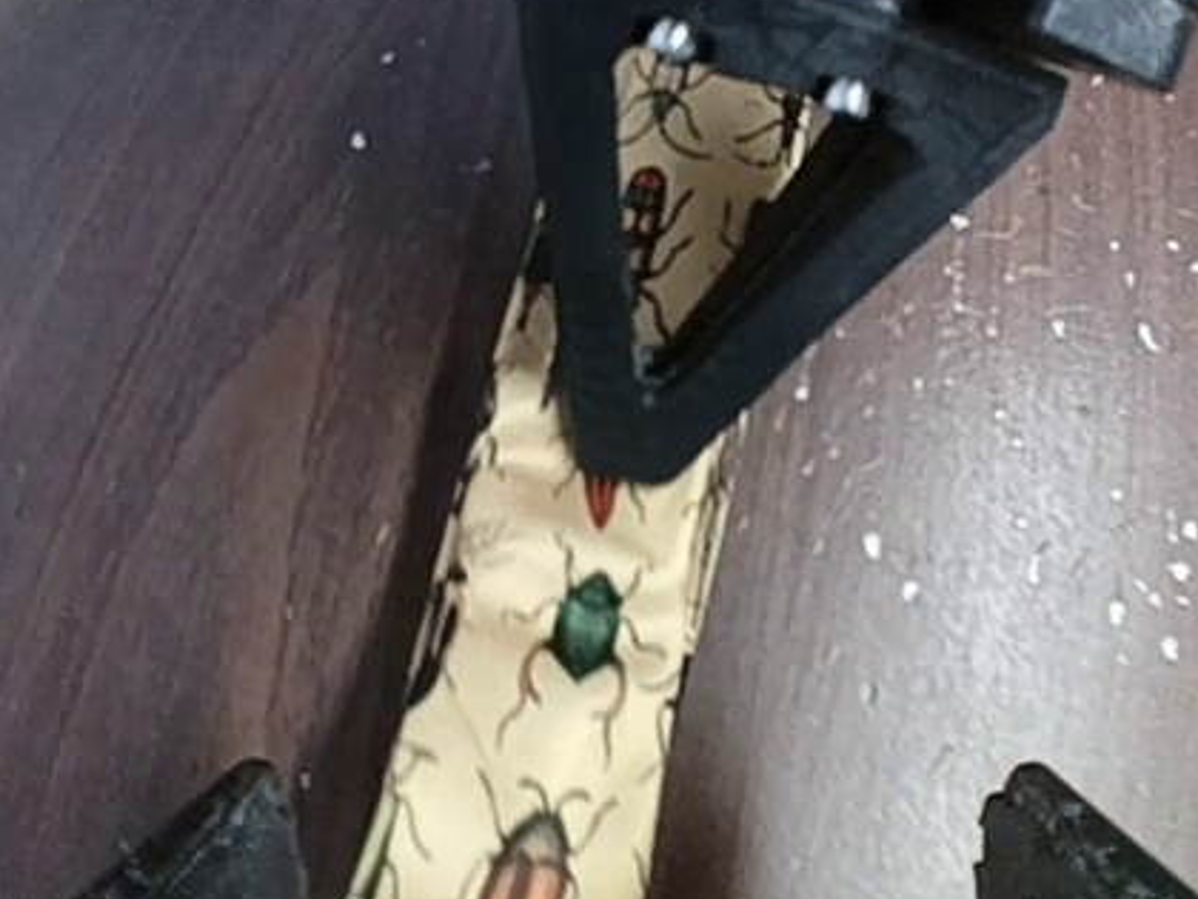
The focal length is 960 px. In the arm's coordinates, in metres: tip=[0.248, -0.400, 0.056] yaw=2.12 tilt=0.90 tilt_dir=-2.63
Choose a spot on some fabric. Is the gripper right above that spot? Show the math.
Fabric: at (509, 843)
Spot straight below the gripper: (634, 818)
Offset right in the image ≈ -0.016 m
Offset up in the image ≈ -0.004 m
Image right, in the arm's axes = (cos(yaw), sin(yaw)) = (cos(2.12), sin(2.12)) = (-0.522, 0.853)
Image up, in the arm's axes = (-sin(yaw), cos(yaw)) = (-0.853, -0.522)
Move = offset right × image right + offset up × image up = -0.016 × (-0.522, 0.853) + (-0.004) × (-0.853, -0.522) = (0.012, -0.012) m
New position = tip + move = (0.248, -0.400) + (0.012, -0.012) = (0.260, -0.412) m
Length of the move = √(0.012² + (-0.012)²) = 0.017 m
Lined up (within 0.02 m)? 0.017 < 0.02, so yes
